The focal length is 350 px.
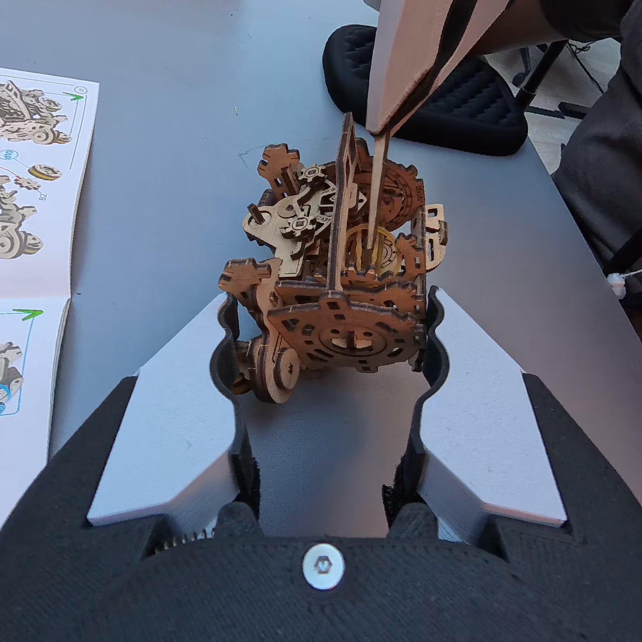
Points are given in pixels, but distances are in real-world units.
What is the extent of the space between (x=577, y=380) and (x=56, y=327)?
272mm

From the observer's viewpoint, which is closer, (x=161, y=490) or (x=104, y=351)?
(x=161, y=490)

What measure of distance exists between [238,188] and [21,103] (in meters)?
0.12

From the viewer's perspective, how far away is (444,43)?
122mm

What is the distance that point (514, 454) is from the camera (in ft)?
0.22

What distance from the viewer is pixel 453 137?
0.912ft

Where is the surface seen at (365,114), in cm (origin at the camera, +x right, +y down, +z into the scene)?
(3.4, -15.6, 26.5)

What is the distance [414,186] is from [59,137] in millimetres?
190

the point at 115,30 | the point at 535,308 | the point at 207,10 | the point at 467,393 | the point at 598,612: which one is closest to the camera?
the point at 598,612

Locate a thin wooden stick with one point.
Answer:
(377, 184)

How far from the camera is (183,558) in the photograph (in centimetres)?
5.2

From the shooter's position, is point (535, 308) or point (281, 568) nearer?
point (281, 568)

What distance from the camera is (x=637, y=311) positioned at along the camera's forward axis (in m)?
0.26

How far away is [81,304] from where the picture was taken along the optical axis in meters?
0.16

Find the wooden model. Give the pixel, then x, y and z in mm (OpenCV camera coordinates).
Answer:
(337, 266), at (5, -17, 107)

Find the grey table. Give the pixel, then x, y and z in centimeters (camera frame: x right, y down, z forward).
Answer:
[187, 39], at (-9.8, -20.8, 26.5)

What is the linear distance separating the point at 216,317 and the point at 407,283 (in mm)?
63

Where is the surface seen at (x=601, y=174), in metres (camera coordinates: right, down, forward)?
(0.229, -0.119, 0.278)

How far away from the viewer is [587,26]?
30.3cm

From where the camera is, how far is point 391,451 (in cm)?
16.1
